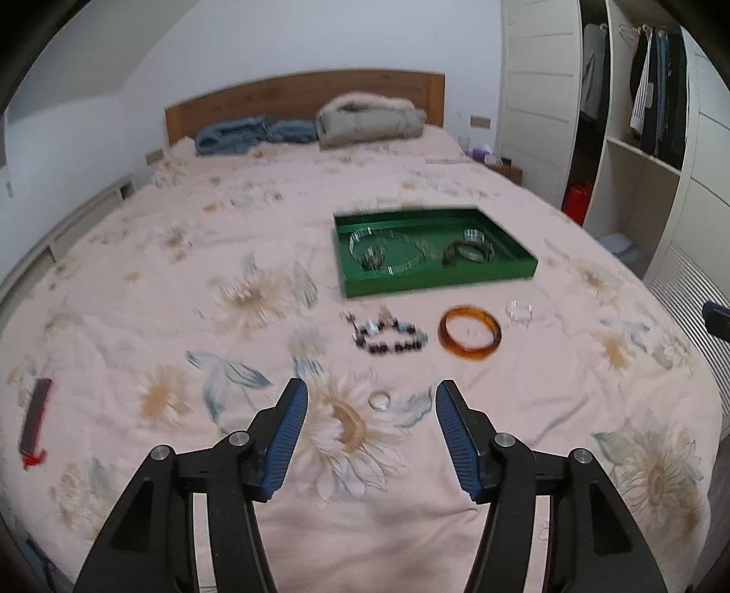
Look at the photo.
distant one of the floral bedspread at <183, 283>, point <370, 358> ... the floral bedspread at <183, 283>
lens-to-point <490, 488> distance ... 5.8cm
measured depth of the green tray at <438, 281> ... 37.0cm
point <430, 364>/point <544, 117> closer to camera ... point <430, 364>
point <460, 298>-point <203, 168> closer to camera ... point <460, 298>
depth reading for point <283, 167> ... 98.5cm
